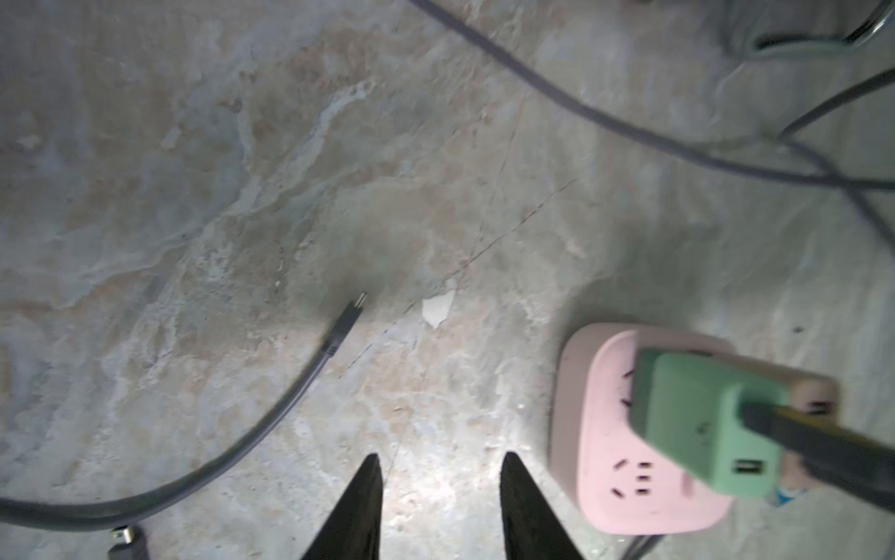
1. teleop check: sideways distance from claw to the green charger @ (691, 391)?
Should be 10.0 centimetres right.
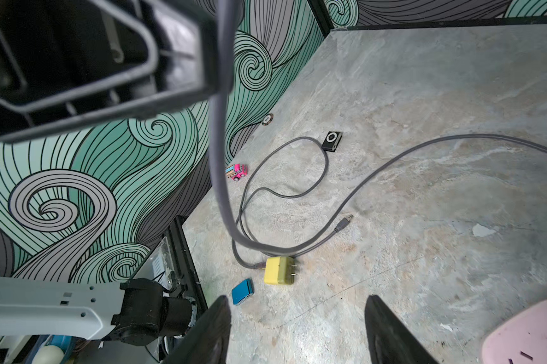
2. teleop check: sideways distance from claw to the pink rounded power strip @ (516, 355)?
Should be 19.1 centimetres right.
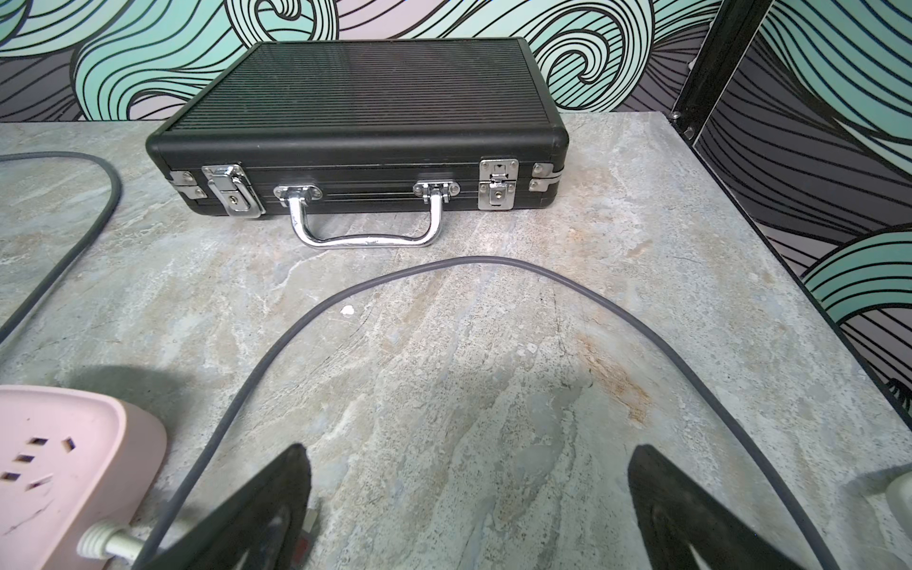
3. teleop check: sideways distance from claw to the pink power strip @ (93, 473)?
Should be 15.3 centimetres left.
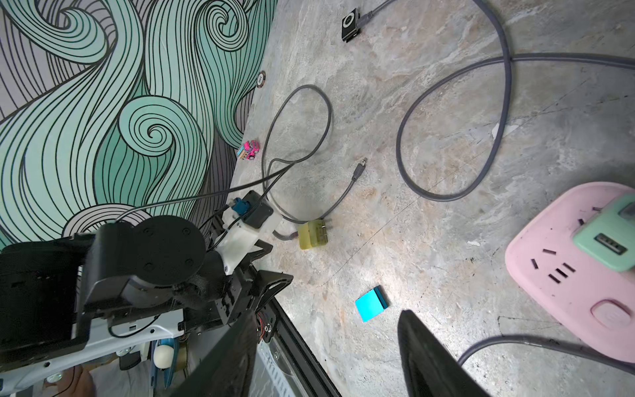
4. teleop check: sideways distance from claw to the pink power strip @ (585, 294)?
Should be 19.0 centimetres right.
